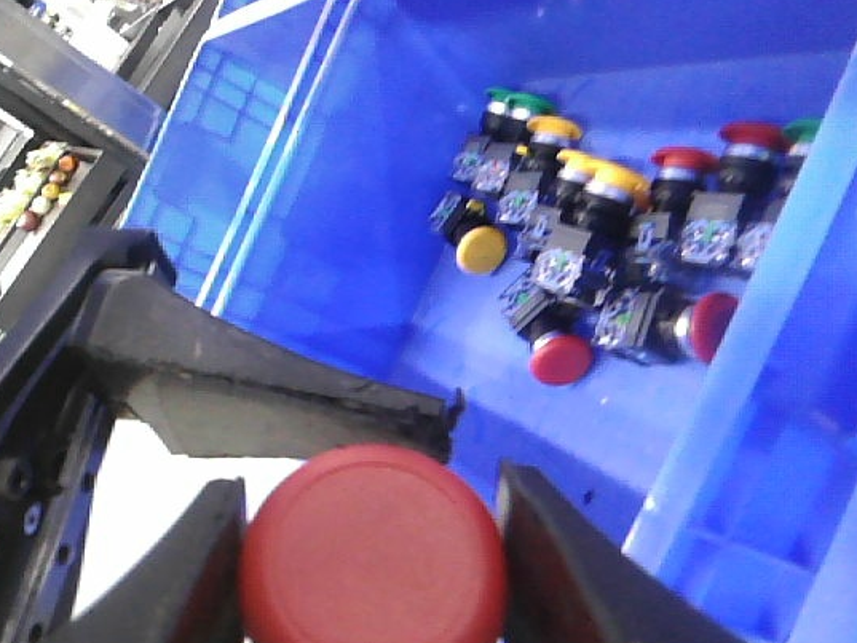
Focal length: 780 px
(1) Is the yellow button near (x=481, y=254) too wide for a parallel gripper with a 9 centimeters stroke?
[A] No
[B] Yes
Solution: A
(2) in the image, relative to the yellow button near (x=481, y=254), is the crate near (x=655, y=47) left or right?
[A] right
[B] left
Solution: A
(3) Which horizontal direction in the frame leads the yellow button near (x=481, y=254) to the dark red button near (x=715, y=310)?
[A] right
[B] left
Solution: A
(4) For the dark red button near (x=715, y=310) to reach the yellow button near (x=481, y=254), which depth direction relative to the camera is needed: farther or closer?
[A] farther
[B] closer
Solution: A
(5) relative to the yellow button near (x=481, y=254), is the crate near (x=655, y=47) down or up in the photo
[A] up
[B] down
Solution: A
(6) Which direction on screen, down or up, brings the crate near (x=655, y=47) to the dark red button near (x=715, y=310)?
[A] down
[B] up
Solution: A
